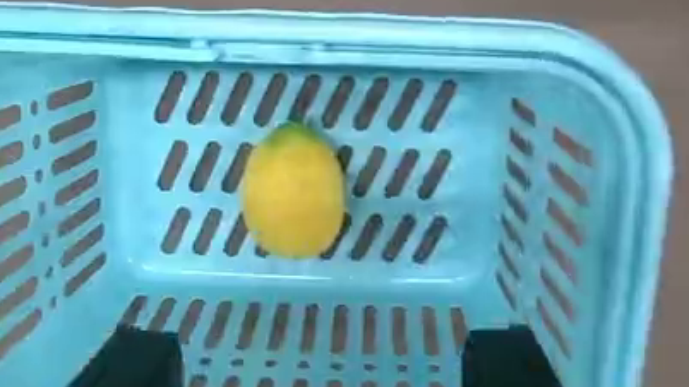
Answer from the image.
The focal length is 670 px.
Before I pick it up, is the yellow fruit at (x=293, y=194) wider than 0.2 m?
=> No
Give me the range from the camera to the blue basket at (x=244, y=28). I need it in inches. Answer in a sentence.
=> Looking through the camera, the blue basket at (x=244, y=28) is about 9.6 in away.
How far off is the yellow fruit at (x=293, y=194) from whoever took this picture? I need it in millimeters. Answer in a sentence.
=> From the viewpoint of this photo, the yellow fruit at (x=293, y=194) is 391 mm away.
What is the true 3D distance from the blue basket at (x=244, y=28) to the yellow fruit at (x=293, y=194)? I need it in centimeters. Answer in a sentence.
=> The vector from the blue basket at (x=244, y=28) to the yellow fruit at (x=293, y=194) has a length of 16.4 cm.
